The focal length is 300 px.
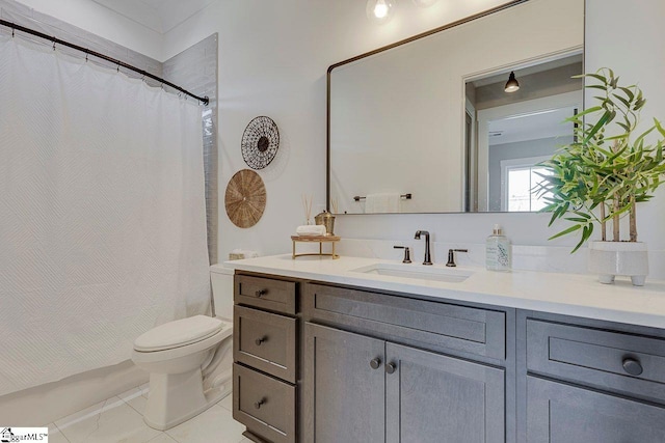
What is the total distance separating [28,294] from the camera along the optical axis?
156cm

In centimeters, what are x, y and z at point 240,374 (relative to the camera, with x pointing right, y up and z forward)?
(-43, -72, 143)

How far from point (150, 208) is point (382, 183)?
61.2 inches

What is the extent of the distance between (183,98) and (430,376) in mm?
2492

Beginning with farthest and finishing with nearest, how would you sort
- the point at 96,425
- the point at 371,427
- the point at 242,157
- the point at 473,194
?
the point at 242,157, the point at 96,425, the point at 473,194, the point at 371,427

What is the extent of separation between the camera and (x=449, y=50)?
1.40m

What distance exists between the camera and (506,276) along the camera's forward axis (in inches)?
43.9

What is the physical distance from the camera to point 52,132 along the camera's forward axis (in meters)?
1.65

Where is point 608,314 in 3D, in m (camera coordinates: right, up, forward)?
(0.63, -0.21, 0.70)

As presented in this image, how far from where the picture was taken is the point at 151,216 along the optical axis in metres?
2.04

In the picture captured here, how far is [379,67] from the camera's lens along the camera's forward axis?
5.25 feet

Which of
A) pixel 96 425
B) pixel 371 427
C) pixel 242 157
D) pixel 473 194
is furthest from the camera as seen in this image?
pixel 242 157

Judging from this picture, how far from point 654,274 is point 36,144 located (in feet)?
9.12

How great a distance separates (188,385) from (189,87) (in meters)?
2.34

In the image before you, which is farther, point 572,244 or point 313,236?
point 313,236

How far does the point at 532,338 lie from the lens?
80 centimetres

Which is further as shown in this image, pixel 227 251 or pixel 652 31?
pixel 227 251

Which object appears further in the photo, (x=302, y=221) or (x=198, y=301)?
(x=198, y=301)

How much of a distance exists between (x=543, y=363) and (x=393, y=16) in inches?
65.2

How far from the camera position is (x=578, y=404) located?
0.74 m

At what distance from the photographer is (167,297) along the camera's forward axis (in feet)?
6.88

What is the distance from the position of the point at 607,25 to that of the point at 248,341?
192cm

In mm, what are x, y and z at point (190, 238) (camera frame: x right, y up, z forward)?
(-1052, -123, 2256)
